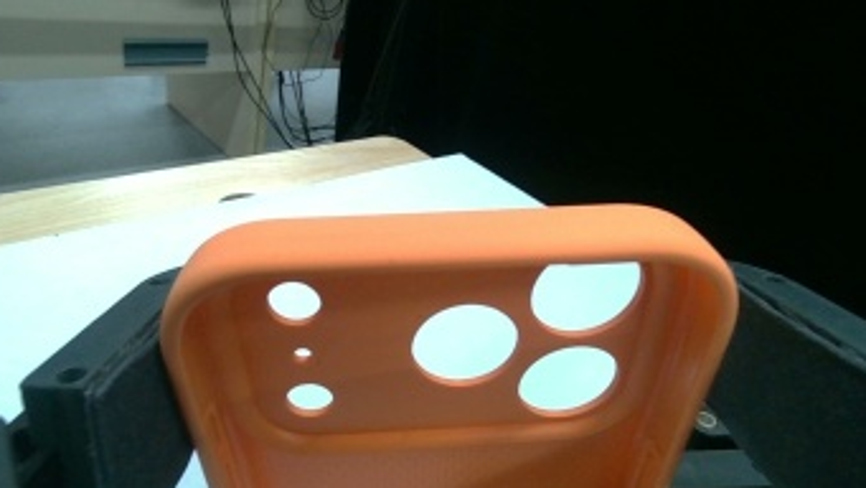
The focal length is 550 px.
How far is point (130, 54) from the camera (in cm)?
134.7
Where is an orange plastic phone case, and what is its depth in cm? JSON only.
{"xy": [384, 451], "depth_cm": 9.7}
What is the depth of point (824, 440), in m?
0.066
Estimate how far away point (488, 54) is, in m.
1.487
